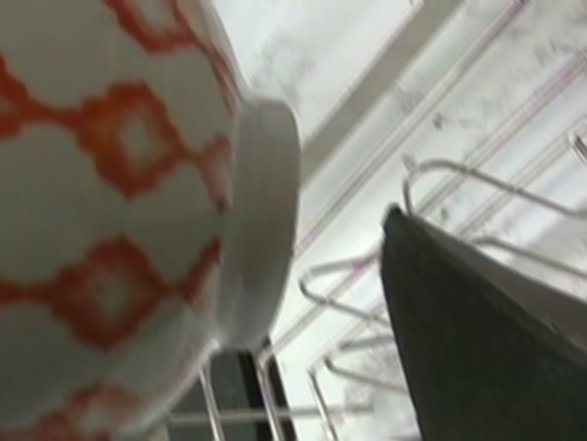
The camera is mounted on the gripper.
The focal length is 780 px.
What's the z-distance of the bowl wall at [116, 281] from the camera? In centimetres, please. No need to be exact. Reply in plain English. Roughly 10 cm.
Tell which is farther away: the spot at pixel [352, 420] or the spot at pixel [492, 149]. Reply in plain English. The spot at pixel [352, 420] is farther.
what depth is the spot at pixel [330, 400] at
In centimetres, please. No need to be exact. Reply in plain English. Roughly 42 cm from the viewpoint.
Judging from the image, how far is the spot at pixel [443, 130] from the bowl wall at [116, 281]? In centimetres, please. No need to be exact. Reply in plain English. Somewhere around 29 cm.
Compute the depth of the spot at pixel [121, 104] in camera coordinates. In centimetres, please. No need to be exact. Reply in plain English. The depth is 10 cm.
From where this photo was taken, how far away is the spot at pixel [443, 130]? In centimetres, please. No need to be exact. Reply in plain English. I'd say 37 cm.
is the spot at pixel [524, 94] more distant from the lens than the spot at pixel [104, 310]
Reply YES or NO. YES
